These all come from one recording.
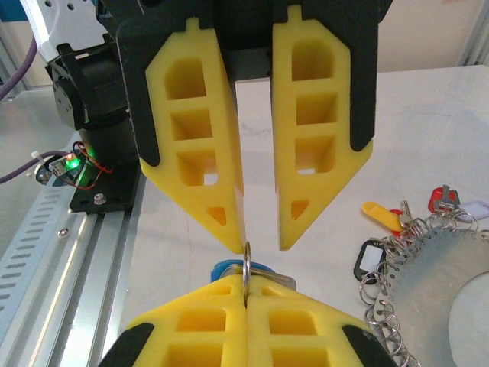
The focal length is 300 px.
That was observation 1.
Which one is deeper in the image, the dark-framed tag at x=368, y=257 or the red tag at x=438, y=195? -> the red tag
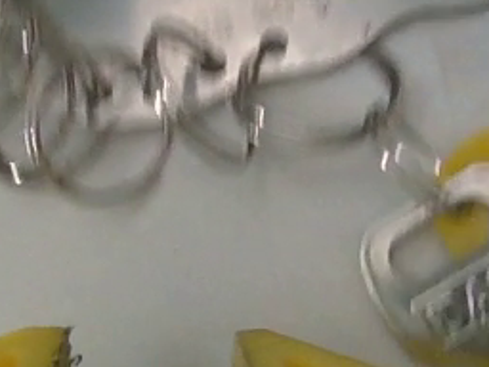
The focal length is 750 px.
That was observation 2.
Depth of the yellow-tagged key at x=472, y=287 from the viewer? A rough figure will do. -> 10 cm
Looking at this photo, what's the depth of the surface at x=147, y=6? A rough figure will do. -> 12 cm
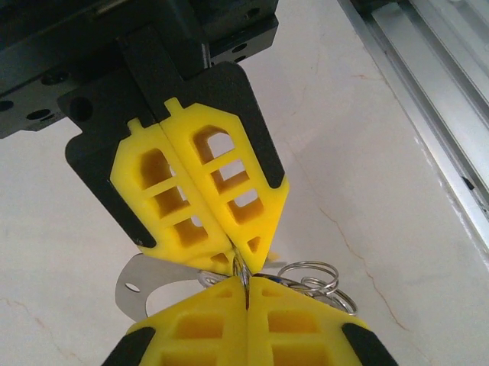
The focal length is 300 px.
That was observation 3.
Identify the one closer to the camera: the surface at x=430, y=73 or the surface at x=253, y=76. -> the surface at x=430, y=73
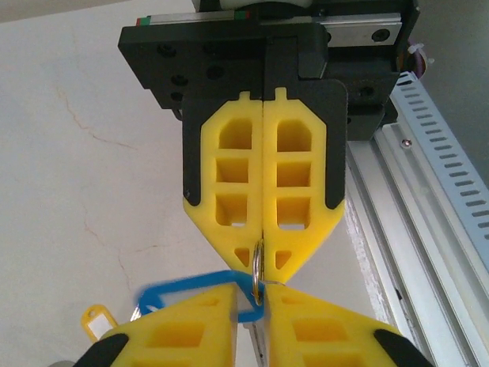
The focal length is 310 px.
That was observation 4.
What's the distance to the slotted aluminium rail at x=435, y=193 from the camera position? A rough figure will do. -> 30 cm
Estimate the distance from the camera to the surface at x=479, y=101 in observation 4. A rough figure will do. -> 35 cm
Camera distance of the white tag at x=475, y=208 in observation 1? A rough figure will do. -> 32 cm
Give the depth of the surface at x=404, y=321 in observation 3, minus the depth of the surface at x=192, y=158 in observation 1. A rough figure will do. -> 10 cm
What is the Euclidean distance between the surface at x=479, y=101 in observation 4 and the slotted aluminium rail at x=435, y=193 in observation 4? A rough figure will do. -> 14 cm
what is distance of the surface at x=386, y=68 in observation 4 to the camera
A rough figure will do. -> 12 cm
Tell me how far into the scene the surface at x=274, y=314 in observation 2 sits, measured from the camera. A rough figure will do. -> 11 cm
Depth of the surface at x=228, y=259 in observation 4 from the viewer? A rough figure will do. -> 10 cm
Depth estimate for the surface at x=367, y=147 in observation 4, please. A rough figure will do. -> 33 cm
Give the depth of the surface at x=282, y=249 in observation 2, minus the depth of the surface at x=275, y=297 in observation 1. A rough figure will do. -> 3 cm
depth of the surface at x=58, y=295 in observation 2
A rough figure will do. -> 11 cm
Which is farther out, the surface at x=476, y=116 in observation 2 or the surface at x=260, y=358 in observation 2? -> the surface at x=476, y=116 in observation 2
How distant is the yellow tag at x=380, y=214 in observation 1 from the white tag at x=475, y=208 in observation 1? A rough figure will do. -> 11 cm
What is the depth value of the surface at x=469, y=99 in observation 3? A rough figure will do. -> 21 cm
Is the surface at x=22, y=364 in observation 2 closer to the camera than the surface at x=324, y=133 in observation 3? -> yes
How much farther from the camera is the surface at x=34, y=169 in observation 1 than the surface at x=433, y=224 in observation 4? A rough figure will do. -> 12 cm
